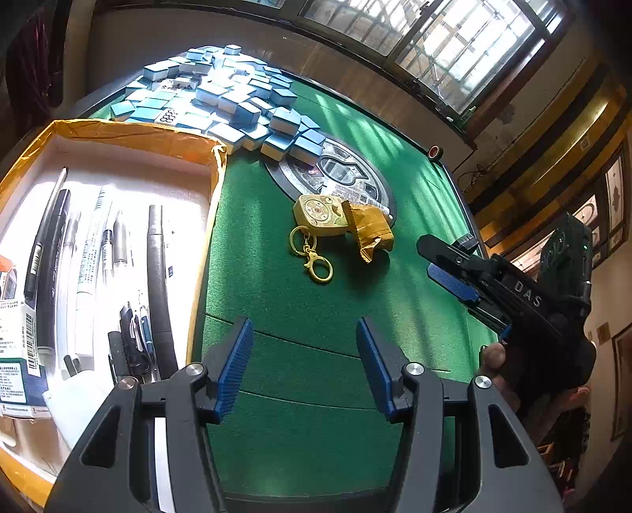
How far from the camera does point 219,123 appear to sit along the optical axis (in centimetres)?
26.6

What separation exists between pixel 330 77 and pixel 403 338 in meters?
1.359

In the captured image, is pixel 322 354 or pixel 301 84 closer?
pixel 322 354

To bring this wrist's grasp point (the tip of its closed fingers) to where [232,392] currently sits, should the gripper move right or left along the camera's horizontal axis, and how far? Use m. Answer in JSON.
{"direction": "left", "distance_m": 0.026}

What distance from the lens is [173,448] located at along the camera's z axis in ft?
0.135

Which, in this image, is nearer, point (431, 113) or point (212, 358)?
point (212, 358)

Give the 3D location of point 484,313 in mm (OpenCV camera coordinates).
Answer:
(177, 53, 187)

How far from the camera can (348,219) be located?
0.825 ft

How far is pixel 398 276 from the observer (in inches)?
11.53

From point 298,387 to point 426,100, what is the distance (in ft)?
5.040

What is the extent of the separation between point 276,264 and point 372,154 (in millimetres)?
364

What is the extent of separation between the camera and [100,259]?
13.7 centimetres

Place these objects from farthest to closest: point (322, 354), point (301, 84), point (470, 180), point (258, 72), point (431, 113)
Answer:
point (470, 180), point (431, 113), point (301, 84), point (258, 72), point (322, 354)

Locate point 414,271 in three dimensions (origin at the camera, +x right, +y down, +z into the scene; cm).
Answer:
(15.5, 1.7, 31.5)

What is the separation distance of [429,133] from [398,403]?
1606mm

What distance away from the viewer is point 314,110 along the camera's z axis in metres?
0.457

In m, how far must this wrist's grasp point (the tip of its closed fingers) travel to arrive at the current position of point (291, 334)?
0.072

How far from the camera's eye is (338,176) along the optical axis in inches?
13.55

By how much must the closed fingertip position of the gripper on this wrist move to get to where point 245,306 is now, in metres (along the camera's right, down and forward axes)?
(-0.047, 0.003, 0.060)

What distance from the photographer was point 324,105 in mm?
503

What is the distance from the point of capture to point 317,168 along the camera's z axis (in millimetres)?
332

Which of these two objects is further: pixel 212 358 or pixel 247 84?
pixel 247 84

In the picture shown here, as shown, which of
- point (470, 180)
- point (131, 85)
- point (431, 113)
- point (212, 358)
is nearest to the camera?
point (212, 358)

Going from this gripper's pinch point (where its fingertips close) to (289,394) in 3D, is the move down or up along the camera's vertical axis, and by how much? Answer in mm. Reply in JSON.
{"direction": "down", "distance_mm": 70}

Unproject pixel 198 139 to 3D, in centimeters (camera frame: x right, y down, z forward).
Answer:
(-10.1, -11.5, 19.7)

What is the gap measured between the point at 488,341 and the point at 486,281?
0.331 metres
